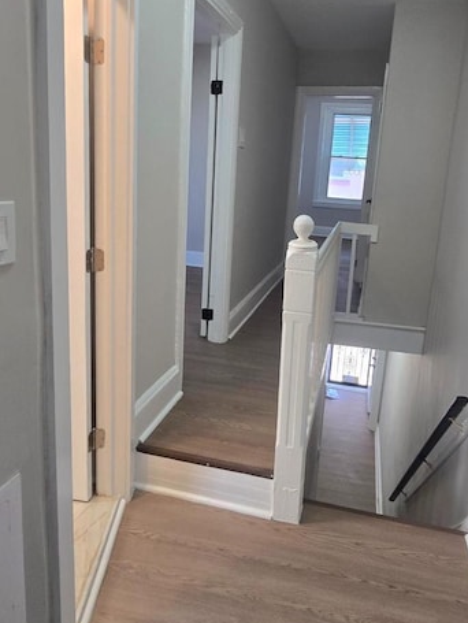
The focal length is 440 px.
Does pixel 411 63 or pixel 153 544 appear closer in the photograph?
pixel 153 544

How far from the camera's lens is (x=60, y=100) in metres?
0.96

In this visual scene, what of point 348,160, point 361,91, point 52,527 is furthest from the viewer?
point 348,160

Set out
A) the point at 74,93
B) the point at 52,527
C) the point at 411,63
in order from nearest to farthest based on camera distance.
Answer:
1. the point at 52,527
2. the point at 74,93
3. the point at 411,63

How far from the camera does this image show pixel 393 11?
314 centimetres

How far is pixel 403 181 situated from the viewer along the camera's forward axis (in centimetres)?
337

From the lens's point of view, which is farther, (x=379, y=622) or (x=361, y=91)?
(x=361, y=91)

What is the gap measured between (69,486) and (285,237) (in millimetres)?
4093

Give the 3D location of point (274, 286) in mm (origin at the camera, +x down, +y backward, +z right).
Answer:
(-299, -4547, 442)

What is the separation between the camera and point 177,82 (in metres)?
1.93

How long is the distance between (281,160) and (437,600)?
3710 mm

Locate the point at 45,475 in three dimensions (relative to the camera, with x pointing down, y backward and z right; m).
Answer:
(0.37, -1.13, -0.44)

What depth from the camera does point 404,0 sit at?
2938 millimetres

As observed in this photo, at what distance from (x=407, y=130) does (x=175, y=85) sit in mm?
2121

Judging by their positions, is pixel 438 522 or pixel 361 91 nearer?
pixel 438 522

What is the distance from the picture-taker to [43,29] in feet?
2.85

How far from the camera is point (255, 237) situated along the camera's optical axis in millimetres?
3685

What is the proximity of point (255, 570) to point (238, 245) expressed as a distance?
2087 mm

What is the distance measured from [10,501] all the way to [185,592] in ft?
2.92

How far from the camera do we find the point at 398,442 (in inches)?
164

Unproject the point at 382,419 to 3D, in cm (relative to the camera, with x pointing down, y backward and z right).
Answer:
(129, -555, 188)

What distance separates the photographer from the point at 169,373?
92.0 inches

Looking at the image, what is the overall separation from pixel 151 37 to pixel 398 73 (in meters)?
2.32
